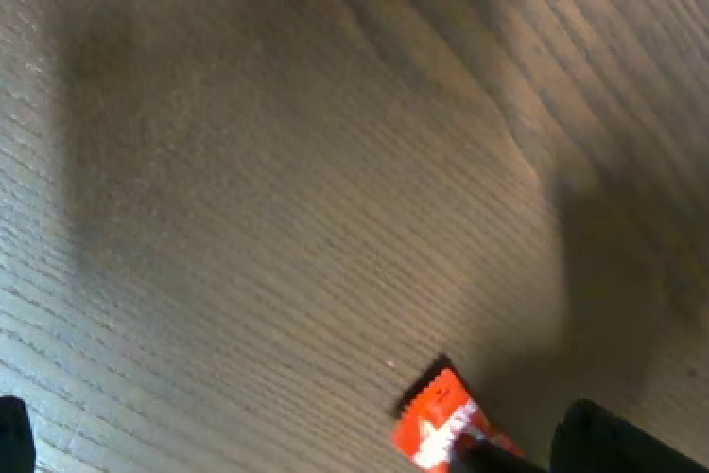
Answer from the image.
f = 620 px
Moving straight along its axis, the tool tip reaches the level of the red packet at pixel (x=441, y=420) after 10.3 centimeters.
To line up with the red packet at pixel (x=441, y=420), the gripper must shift right.
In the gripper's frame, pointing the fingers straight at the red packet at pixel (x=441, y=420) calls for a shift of 5.8 centimeters to the right and 9.9 centimeters down.
